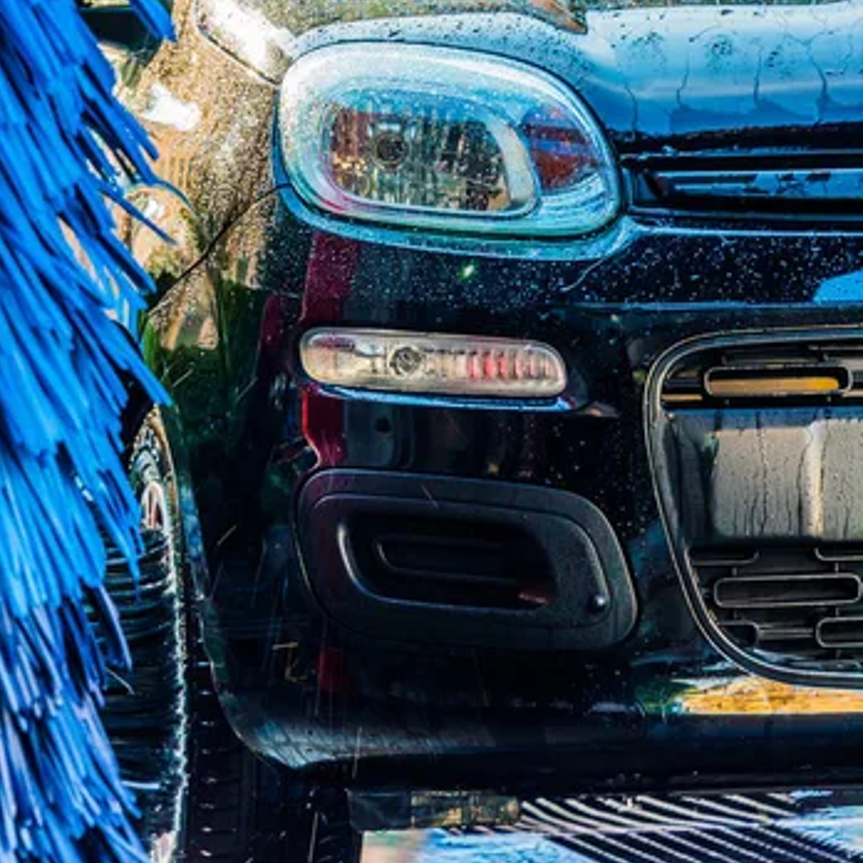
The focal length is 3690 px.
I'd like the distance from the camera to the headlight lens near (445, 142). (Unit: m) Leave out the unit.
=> 4.061
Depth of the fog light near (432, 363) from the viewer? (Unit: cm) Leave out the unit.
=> 397.4
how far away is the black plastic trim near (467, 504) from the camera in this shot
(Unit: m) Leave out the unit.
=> 3.947
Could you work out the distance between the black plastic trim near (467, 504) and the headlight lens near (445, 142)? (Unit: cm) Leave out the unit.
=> 40.4
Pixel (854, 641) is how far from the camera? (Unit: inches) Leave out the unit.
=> 158.3
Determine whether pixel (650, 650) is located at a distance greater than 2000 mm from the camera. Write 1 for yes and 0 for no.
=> 1
